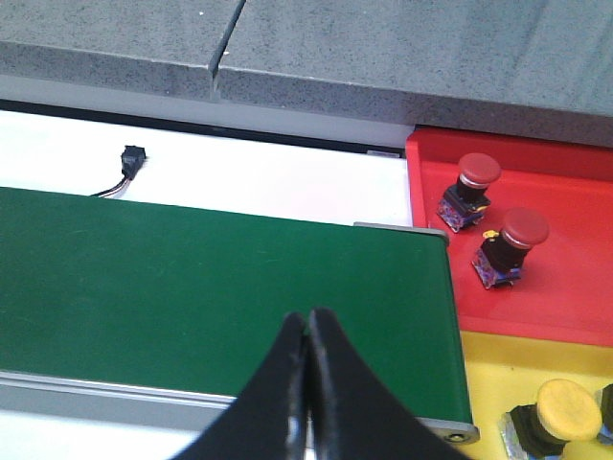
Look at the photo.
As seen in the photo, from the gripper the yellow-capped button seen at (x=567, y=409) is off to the right.
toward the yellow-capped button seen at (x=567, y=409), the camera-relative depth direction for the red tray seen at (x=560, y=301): closer
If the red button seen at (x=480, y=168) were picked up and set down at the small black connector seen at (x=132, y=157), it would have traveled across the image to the left.
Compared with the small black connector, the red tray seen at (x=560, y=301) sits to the right in the photo.
